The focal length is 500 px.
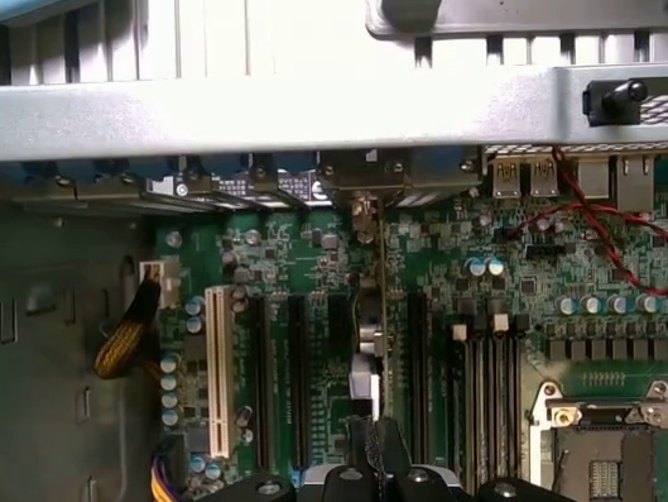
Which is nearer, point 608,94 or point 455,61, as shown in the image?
point 608,94

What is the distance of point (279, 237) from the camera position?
261mm

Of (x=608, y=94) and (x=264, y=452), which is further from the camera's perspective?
(x=264, y=452)

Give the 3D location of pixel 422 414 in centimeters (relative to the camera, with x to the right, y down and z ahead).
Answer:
(4.6, 8.5, 25.8)

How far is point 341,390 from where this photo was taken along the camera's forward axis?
0.262m

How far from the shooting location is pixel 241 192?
0.596 ft

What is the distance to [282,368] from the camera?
0.861 ft

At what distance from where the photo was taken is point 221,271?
262 mm

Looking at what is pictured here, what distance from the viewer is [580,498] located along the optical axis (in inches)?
10.07

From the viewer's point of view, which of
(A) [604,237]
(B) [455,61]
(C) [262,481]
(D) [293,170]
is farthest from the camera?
(B) [455,61]

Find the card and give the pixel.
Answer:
(380, 318)

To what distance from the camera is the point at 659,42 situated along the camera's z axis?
0.883 ft

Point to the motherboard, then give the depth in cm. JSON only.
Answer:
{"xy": [524, 278], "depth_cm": 25.6}

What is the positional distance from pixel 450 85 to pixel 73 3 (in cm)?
23.7

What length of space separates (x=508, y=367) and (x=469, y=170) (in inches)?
5.69

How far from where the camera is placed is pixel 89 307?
0.694 ft

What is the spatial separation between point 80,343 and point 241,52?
172 millimetres

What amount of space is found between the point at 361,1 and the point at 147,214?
0.534ft

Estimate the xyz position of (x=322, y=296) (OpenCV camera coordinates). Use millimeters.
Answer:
(-6, 24, 261)
